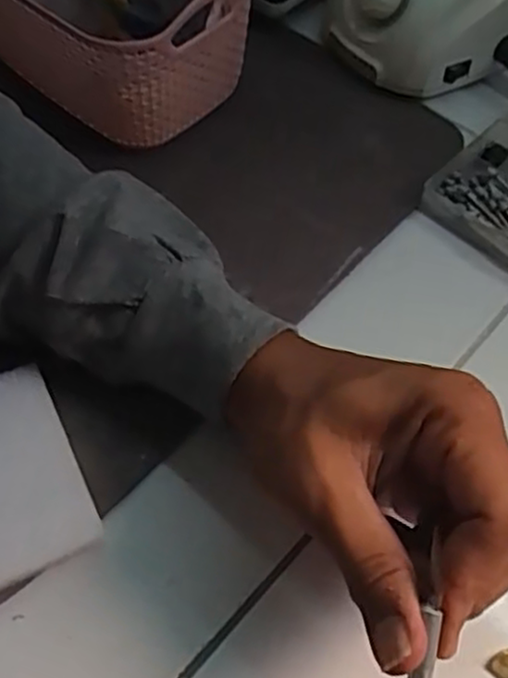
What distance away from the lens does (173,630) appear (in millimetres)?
305

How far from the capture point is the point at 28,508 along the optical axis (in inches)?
12.27

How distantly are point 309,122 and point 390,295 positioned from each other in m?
0.14

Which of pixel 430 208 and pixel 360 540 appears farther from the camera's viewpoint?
pixel 430 208

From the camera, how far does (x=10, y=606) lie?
30.5cm

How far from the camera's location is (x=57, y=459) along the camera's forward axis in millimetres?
323

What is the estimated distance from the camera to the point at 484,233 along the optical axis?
407mm

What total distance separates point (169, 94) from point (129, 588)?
10.25 inches

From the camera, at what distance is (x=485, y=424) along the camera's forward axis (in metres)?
0.25

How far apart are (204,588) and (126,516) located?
0.05m

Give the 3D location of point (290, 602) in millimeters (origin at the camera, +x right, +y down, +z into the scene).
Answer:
(15, 112, 308)

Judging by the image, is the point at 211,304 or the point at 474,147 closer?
the point at 211,304

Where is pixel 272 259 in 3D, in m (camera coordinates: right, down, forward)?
(0.010, -0.043, 0.400)

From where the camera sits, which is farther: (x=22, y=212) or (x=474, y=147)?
(x=474, y=147)

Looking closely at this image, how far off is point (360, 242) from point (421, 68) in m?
0.13

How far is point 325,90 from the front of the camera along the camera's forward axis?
479 mm

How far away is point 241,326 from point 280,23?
29.3 centimetres

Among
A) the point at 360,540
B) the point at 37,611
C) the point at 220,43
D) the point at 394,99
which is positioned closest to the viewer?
the point at 360,540

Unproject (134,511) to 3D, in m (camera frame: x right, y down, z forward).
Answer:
(-0.055, 0.079, 0.330)

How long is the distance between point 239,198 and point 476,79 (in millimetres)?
177

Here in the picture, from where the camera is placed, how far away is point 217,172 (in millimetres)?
436

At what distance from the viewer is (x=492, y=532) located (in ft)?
0.76

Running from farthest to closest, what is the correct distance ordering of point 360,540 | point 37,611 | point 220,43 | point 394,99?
point 394,99, point 220,43, point 37,611, point 360,540
